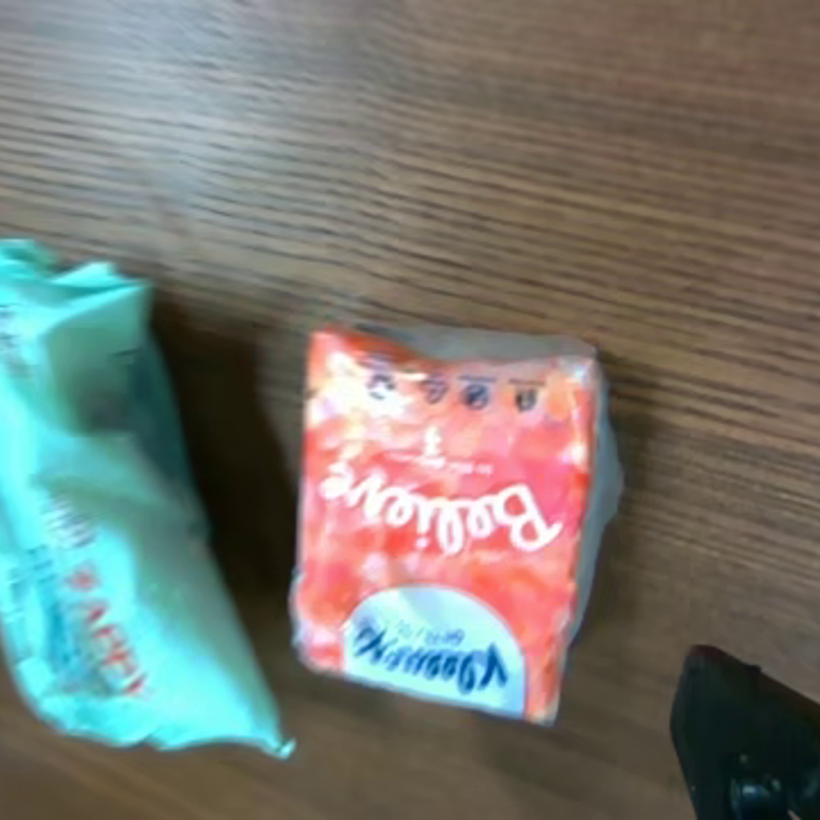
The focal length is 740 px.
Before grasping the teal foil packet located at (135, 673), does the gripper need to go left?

Yes

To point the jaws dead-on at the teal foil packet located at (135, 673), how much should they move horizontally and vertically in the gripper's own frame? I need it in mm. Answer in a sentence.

Aligning the claw with the teal foil packet located at (135, 673) in the gripper's own frame takes 36 mm left and 36 mm down.

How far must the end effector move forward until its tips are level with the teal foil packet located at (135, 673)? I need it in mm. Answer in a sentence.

Moving straight along its axis, the tool tip reaches the level of the teal foil packet located at (135, 673) after 37 mm.

